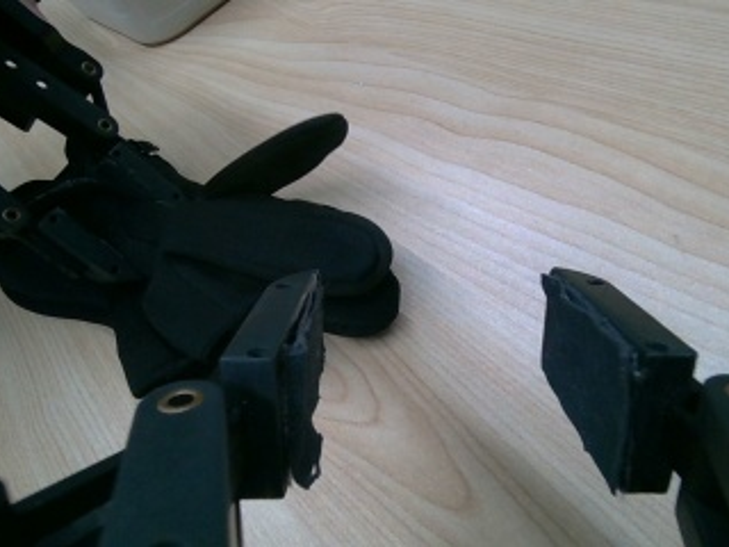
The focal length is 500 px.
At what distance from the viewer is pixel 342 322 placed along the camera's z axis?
0.538ft

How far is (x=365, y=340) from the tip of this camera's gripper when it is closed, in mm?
63

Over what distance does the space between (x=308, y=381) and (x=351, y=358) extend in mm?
89

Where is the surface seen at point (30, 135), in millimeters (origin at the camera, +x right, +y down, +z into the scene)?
(-222, -92, 342)

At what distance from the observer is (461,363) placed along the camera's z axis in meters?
0.154

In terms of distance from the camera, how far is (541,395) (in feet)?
0.463

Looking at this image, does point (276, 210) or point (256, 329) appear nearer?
point (256, 329)

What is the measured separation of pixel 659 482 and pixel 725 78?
0.179 meters

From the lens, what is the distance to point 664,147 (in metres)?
0.173

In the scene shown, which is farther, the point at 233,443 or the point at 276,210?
the point at 276,210

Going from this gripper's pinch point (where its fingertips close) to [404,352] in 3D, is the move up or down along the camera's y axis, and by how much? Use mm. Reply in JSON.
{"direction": "down", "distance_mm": 19}

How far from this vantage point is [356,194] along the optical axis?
0.210 m

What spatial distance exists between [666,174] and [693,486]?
13.7 cm

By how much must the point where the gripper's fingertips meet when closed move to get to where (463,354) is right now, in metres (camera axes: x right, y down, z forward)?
(0.016, 0.019, 0.044)

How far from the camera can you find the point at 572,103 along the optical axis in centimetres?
19.8

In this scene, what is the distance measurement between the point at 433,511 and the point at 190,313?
104mm

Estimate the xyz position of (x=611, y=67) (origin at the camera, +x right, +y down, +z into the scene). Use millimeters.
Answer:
(104, -87, 202)

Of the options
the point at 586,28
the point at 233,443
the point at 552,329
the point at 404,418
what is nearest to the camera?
the point at 233,443

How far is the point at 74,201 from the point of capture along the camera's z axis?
0.690 ft

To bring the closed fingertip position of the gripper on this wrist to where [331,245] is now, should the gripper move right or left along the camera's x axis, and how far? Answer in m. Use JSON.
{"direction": "left", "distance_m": 0.026}

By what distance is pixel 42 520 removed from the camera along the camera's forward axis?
0.060m

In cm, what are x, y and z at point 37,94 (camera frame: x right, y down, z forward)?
(-12.0, -6.6, 18.8)

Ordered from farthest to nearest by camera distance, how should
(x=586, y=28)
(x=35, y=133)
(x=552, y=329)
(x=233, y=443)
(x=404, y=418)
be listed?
(x=35, y=133)
(x=586, y=28)
(x=404, y=418)
(x=552, y=329)
(x=233, y=443)

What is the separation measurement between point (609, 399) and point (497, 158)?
0.463ft

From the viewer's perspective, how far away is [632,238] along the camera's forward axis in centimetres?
15.8

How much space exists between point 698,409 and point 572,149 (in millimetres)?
144

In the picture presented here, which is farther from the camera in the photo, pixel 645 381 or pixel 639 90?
pixel 639 90
